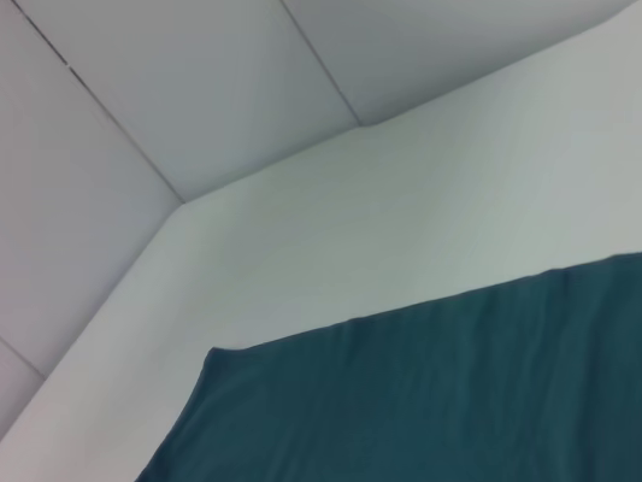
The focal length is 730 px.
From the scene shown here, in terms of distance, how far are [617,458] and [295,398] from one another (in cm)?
28.7

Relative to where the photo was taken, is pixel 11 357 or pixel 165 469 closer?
pixel 165 469

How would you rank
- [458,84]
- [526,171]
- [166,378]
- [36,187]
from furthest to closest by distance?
1. [36,187]
2. [458,84]
3. [166,378]
4. [526,171]

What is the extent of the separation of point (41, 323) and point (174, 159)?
33.2cm

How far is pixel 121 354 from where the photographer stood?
91.5cm

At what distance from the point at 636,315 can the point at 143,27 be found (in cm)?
81.3

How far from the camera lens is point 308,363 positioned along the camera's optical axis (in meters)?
0.64

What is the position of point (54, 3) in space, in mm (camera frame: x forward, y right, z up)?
(1071, -380, 340)

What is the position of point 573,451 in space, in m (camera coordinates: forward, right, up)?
(0.408, 0.142, -0.118)

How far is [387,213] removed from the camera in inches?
30.30

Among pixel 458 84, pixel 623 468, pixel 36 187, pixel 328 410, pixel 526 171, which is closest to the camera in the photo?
pixel 623 468

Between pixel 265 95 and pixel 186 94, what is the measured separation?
0.13 meters

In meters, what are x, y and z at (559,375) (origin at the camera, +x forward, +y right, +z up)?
(0.456, 0.150, -0.085)

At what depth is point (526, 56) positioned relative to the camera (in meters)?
0.86

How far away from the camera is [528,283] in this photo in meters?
0.54

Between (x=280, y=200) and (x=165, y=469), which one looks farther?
(x=280, y=200)

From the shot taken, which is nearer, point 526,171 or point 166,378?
point 526,171

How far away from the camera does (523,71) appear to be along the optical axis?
83.3 cm

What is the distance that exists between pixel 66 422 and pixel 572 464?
634 mm

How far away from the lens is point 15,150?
105.3cm

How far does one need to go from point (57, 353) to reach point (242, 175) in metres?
0.38

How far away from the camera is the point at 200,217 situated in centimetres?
114.3

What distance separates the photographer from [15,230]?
1.03 m
